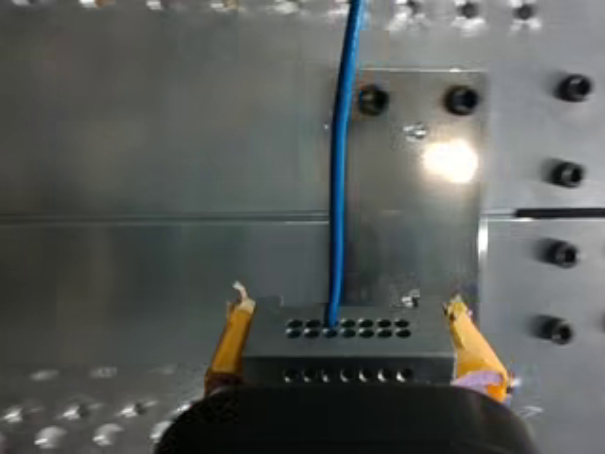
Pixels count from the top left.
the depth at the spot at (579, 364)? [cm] 22 cm.
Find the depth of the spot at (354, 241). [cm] 20 cm.
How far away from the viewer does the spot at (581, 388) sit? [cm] 22 cm.
